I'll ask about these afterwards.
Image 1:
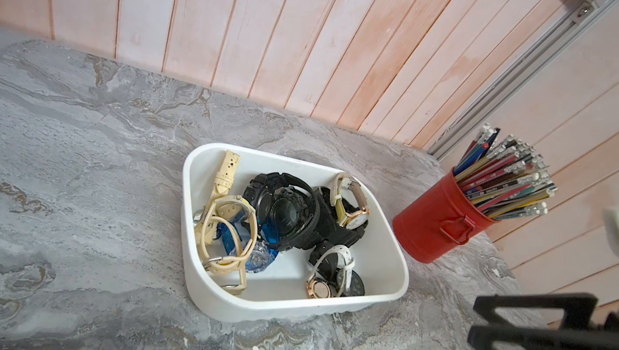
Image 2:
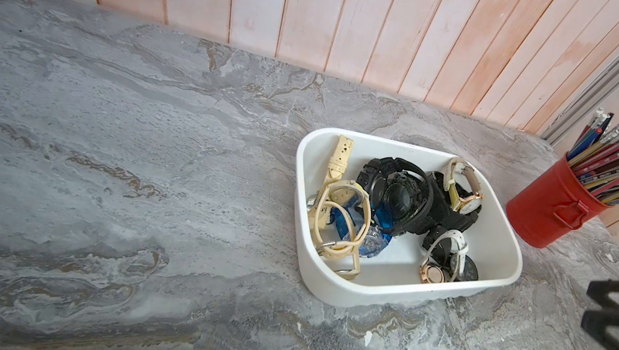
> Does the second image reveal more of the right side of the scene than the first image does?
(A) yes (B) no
(B)
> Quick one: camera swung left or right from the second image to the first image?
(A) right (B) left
(A)
